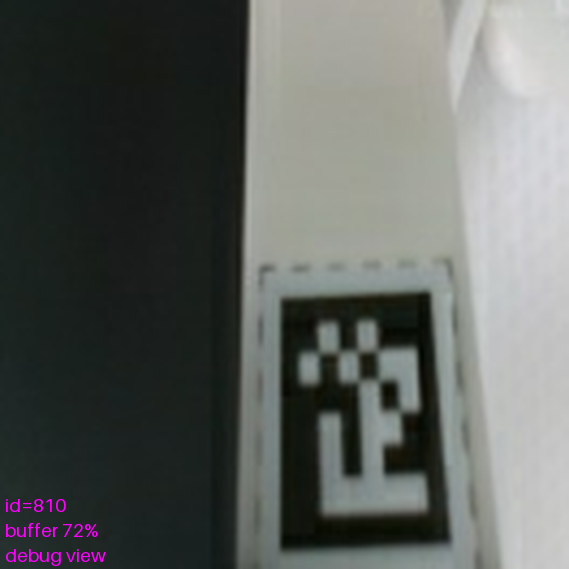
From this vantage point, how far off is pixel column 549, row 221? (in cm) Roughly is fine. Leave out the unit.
23

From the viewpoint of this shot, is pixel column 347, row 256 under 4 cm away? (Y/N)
N

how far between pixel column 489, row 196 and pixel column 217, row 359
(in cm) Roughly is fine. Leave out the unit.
10

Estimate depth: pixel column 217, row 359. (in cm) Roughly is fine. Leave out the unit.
23

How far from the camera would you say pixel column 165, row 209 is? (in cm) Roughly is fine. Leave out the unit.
22

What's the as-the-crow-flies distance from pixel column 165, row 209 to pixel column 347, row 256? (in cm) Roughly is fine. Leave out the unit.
15

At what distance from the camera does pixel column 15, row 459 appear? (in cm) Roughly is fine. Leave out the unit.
23

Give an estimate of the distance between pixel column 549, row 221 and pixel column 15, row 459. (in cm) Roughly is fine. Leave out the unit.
18

